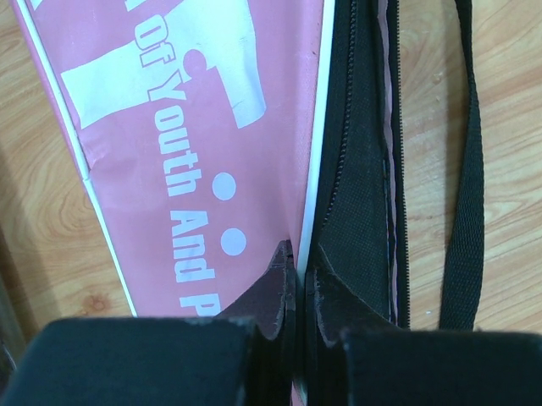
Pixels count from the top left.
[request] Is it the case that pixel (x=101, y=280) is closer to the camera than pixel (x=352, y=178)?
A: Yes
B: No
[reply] B: No
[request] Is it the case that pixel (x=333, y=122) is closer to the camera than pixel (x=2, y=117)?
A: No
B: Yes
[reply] B: Yes
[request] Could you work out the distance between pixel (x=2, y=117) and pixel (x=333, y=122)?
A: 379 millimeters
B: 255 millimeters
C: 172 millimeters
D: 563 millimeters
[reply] C: 172 millimeters
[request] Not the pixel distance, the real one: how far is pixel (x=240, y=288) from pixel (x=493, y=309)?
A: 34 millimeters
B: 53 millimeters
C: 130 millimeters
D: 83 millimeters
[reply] C: 130 millimeters
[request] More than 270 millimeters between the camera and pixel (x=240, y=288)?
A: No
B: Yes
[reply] A: No
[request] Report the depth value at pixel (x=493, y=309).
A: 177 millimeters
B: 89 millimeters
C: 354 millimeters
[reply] A: 177 millimeters
